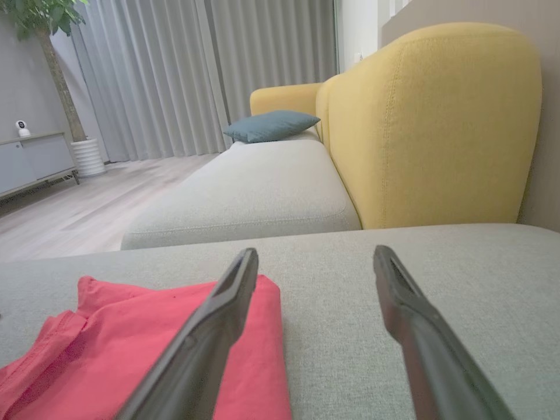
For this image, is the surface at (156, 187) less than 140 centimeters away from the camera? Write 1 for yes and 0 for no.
0
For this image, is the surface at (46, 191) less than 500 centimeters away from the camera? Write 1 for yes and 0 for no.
1
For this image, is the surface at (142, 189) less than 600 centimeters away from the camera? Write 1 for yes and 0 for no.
1
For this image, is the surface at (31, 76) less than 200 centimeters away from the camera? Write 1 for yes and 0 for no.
0
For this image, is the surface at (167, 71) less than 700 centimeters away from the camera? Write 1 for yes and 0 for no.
1
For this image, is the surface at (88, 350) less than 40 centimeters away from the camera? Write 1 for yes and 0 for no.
1
